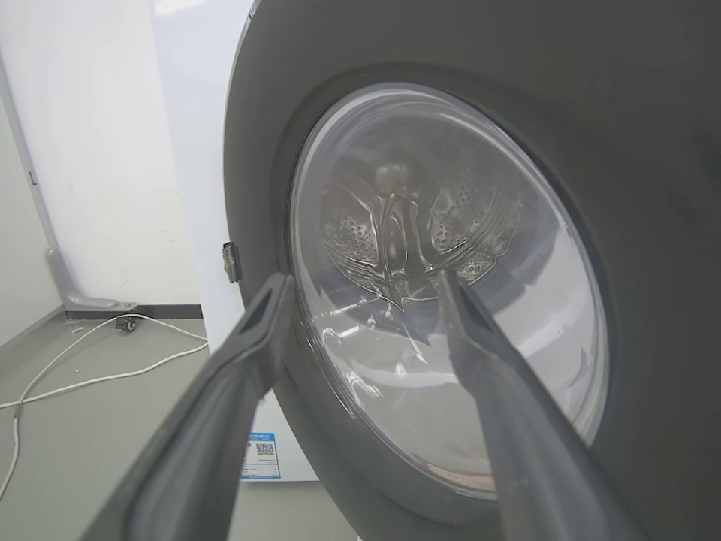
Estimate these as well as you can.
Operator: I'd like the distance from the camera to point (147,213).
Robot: 1051 millimeters
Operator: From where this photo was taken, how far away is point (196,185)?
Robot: 438 millimeters
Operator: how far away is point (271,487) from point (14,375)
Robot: 812 millimeters
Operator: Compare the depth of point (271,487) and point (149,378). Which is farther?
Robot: point (149,378)
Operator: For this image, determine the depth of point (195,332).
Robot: 1125 millimeters
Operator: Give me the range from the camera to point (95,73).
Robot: 894 millimeters
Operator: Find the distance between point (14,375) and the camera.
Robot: 966 millimeters
